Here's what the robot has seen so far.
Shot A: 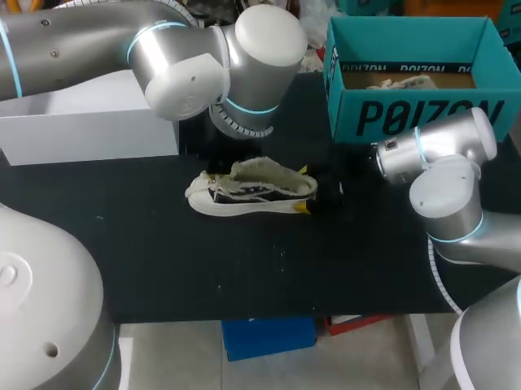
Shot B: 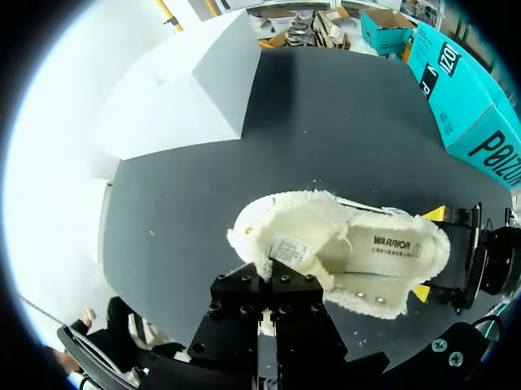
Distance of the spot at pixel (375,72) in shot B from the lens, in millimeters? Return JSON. {"answer_mm": 229}
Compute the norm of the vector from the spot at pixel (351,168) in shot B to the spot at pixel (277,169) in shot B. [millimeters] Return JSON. {"answer_mm": 102}
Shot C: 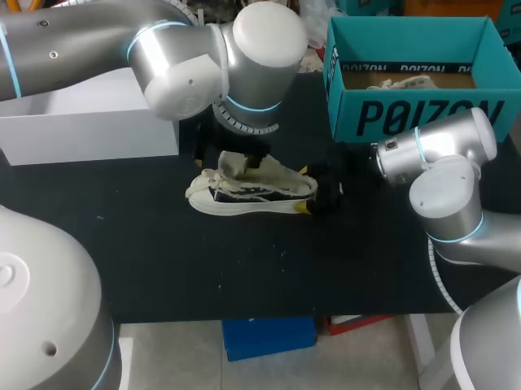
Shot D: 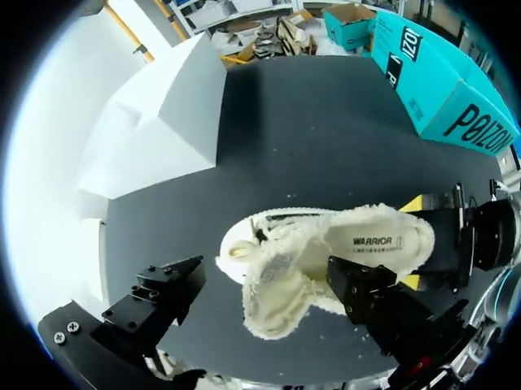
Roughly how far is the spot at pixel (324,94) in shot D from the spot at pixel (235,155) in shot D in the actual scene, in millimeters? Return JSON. {"answer_mm": 200}
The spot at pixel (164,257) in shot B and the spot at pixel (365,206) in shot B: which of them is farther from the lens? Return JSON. {"answer": "spot at pixel (164,257) in shot B"}
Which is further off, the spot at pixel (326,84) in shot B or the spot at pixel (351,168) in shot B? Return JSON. {"answer": "spot at pixel (326,84) in shot B"}
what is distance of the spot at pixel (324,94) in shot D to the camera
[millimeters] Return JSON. {"answer_mm": 261}
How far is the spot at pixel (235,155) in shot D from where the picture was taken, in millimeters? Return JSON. {"answer_mm": 270}
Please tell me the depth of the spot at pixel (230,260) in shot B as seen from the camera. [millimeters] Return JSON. {"answer_mm": 220}
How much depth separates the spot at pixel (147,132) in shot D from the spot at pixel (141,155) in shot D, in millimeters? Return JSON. {"answer_mm": 43}
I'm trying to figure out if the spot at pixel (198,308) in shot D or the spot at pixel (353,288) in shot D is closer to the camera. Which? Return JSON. {"answer": "spot at pixel (353,288) in shot D"}
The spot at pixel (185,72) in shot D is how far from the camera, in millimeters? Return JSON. {"answer_mm": 179}
